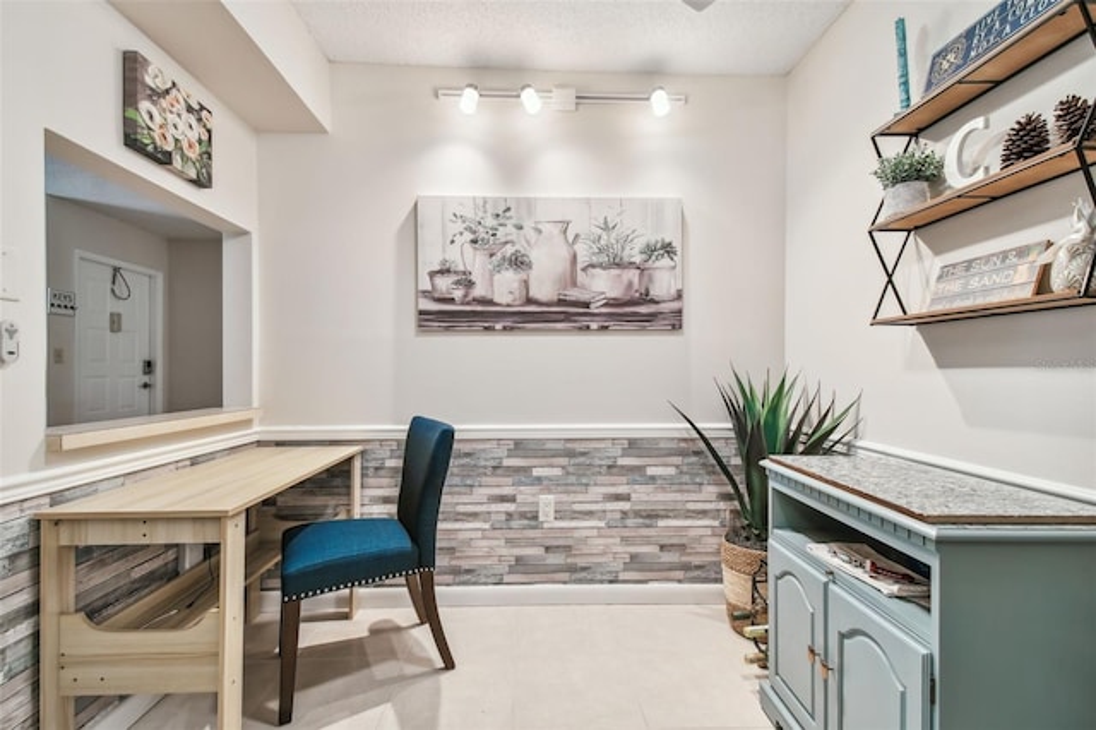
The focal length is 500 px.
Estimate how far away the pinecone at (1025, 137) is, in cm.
121.7
